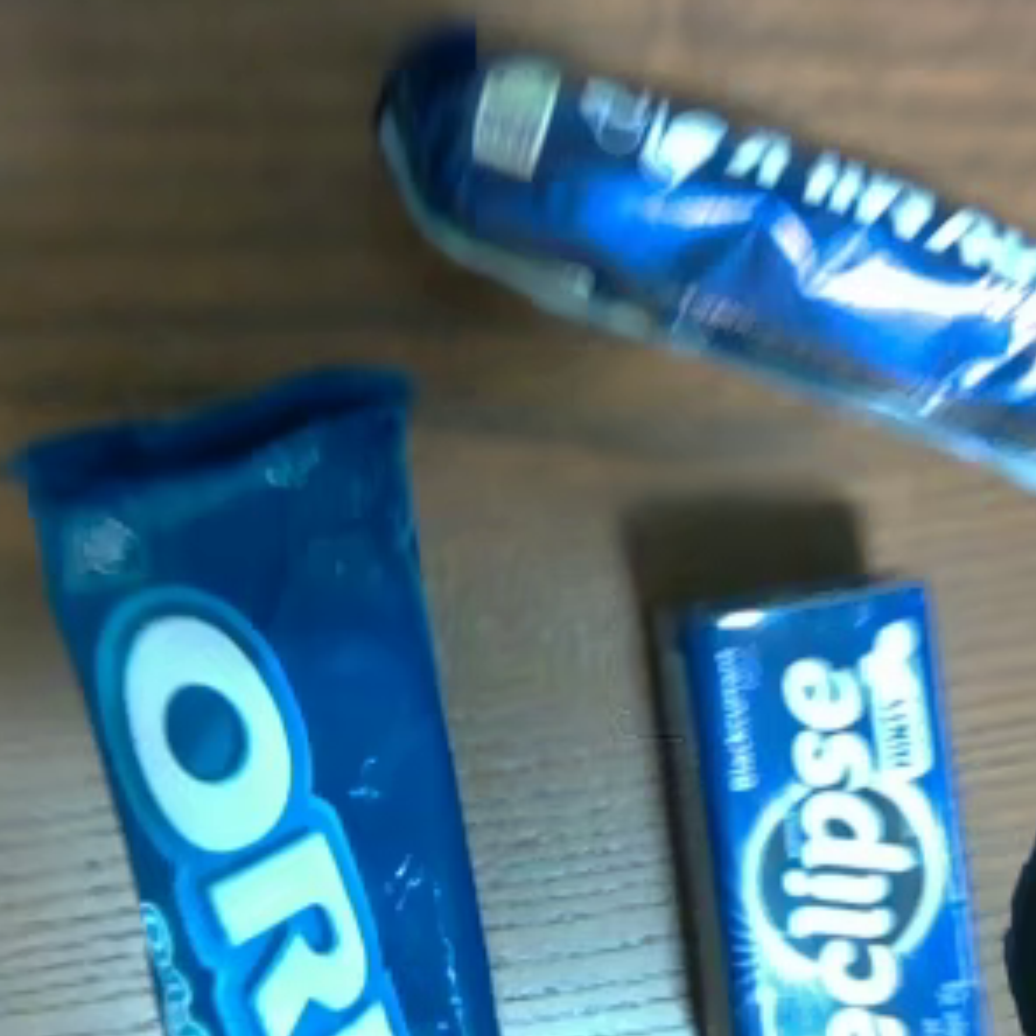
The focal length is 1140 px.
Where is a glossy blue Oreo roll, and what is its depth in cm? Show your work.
Pixel: (222, 516)
Endpoints: (111, 780), (444, 732)
Apparent span = √((444 − 111)² + (780 − 732)²) = 336 px
Physical span ≈ 4.3 cm
Depth = focal length × physical span / apparent span = 1140 × 4.3 / 336 = 14.6 cm
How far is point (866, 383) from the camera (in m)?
0.172
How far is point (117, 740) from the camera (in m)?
0.143
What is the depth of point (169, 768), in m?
0.140
